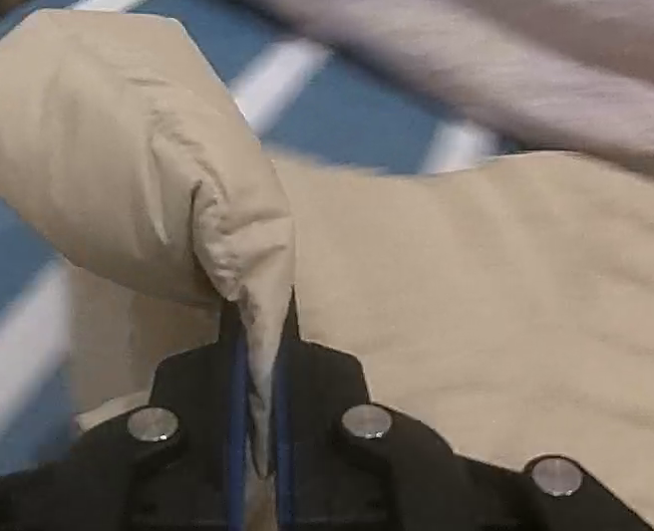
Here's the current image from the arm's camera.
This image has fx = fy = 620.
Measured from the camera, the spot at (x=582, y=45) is 38.1 centimetres away.
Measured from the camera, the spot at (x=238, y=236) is 10.9 centimetres away.
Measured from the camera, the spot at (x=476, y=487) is 7.5 centimetres away.
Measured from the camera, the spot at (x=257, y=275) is 10.9 centimetres away.
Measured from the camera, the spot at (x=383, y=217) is 30.6 centimetres away.
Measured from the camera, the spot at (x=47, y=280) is 26.1 centimetres away.
